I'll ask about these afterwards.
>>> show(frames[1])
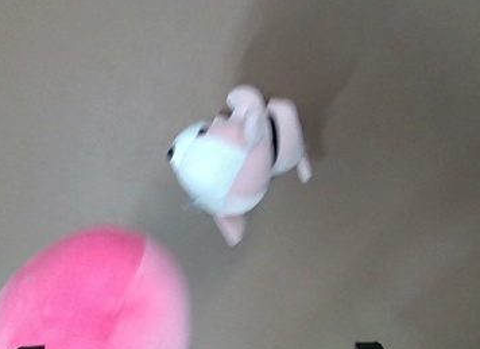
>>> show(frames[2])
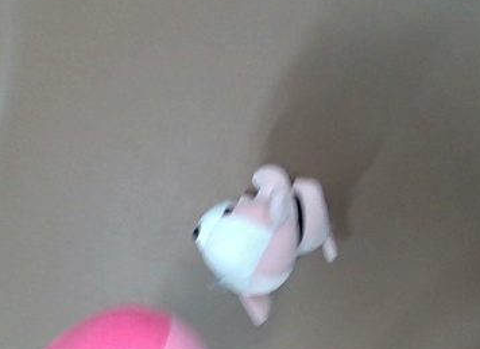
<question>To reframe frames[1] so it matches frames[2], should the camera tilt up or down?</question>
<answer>up</answer>
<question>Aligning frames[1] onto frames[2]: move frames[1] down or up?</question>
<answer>down</answer>
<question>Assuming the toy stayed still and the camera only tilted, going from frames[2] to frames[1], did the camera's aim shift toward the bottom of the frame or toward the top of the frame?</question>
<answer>toward the bottom of the frame</answer>
